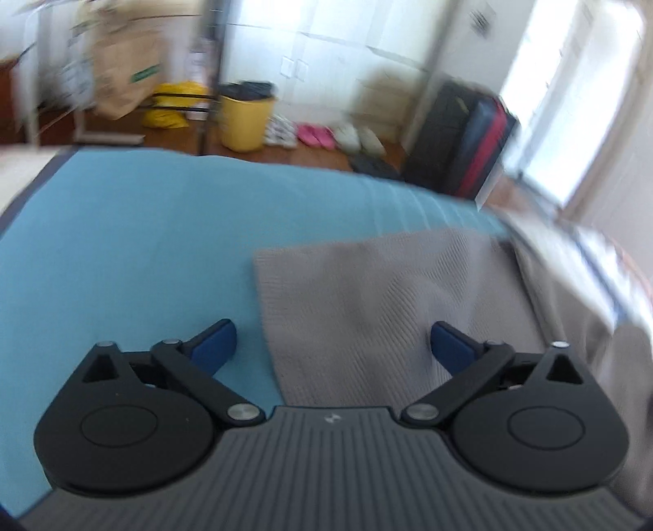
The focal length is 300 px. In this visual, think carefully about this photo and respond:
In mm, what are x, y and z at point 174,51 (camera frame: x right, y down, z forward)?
(-797, -1028, 1124)

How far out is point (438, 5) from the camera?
1.13m

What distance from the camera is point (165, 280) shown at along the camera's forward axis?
0.509 ft

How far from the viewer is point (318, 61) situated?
1287mm

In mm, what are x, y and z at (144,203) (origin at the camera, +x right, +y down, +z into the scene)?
(-143, -40, 197)

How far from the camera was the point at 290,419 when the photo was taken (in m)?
0.06

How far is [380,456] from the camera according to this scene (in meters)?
0.05

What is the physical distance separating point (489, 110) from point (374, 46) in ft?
2.79

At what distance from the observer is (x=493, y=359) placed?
82 millimetres

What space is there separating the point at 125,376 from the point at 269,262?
4.52 inches

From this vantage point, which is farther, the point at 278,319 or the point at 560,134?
the point at 560,134

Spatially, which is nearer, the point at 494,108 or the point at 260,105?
the point at 494,108

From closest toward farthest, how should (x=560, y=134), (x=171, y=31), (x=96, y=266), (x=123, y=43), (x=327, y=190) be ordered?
(x=96, y=266)
(x=327, y=190)
(x=123, y=43)
(x=171, y=31)
(x=560, y=134)

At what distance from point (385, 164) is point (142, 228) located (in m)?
1.38

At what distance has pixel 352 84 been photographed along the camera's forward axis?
4.649 ft

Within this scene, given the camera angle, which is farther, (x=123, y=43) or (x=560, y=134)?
(x=560, y=134)

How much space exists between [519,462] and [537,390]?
0.03m

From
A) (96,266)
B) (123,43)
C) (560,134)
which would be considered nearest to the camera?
(96,266)

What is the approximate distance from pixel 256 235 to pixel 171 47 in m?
1.57

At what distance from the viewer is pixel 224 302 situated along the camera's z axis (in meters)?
0.16

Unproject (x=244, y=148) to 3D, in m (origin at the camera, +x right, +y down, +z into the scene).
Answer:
(-0.366, -0.448, 1.176)

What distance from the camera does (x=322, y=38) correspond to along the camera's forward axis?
1201mm

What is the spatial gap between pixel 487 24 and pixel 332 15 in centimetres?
72.7
